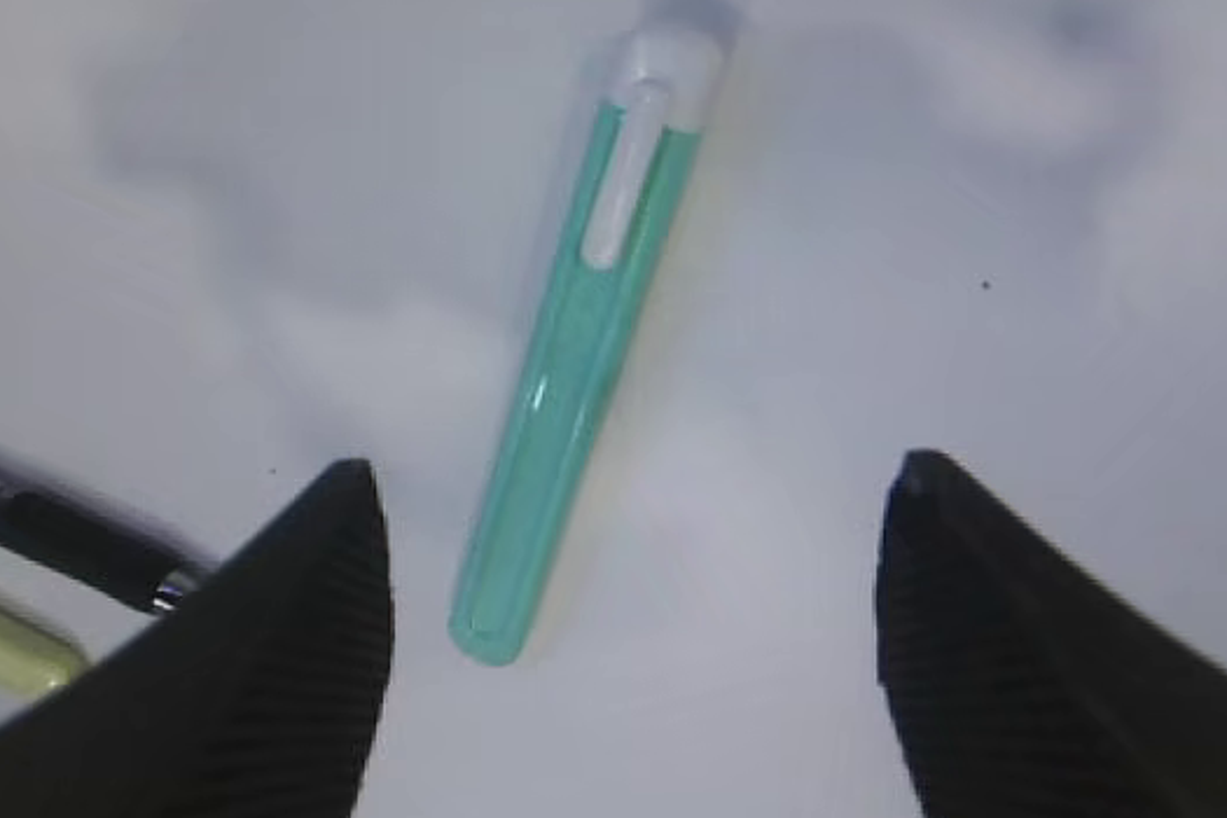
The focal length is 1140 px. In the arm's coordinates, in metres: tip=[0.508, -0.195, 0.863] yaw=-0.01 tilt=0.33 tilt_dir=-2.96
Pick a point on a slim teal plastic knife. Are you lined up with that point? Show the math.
Slim teal plastic knife: at (648, 122)
Spot straight below the gripper: (754, 221)
Gap right in the image: about -0.014 m
Gap up in the image: about 0.019 m
Image right, in the arm's axes = (cos(yaw), sin(yaw)) = (cos(-0.01), sin(-0.01)) = (1.000, -0.010)
Image up, in the arm's axes = (-sin(yaw), cos(yaw)) = (0.010, 1.000)
Move = gap right * image right + gap up * image up = -0.014 * (1.000, -0.010) + 0.019 * (0.010, 1.000) = (-0.014, 0.019) m
Goal = tip + move = (0.508, -0.195) + (-0.014, 0.019) = (0.494, -0.176) m
Distance to move = sqrt((-0.014)^2 + 0.019^2) = 0.024 m
Lined up (within 0.02 m)? 0.024 >= 0.02, so no
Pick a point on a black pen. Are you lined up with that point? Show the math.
Black pen: at (36, 524)
Spot straight below the gripper: (754, 221)
Gap right in the image: about -0.140 m
Gap up in the image: about -0.081 m
Image right, in the arm's axes = (cos(yaw), sin(yaw)) = (cos(-0.01), sin(-0.01)) = (1.000, -0.010)
Image up, in the arm's axes = (-sin(yaw), cos(yaw)) = (0.010, 1.000)
Move = gap right * image right + gap up * image up = -0.140 * (1.000, -0.010) + (-0.081) * (0.010, 1.000) = (-0.141, -0.080) m
Goal = tip + move = (0.508, -0.195) + (-0.141, -0.080) = (0.367, -0.275) m
Distance to move = sqrt((-0.141)^2 + (-0.080)^2) = 0.162 m
Lined up (within 0.02 m)? 0.162 >= 0.02, so no
